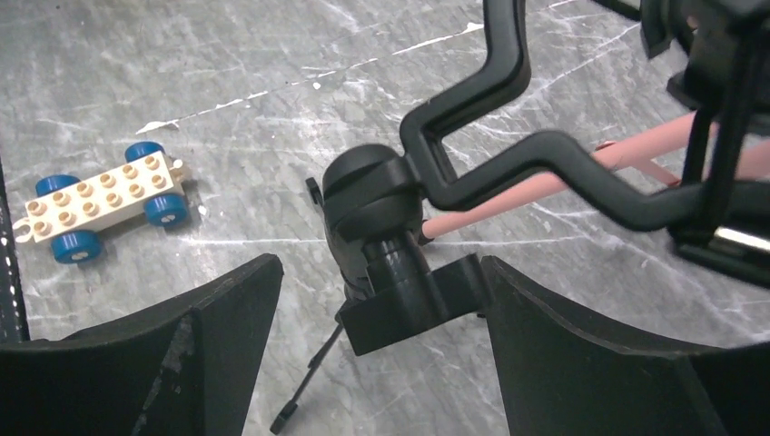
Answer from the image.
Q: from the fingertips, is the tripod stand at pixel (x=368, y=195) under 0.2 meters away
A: Yep.
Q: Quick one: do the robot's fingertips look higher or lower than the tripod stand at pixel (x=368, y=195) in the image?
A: Lower.
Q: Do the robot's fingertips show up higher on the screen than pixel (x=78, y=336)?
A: Yep.
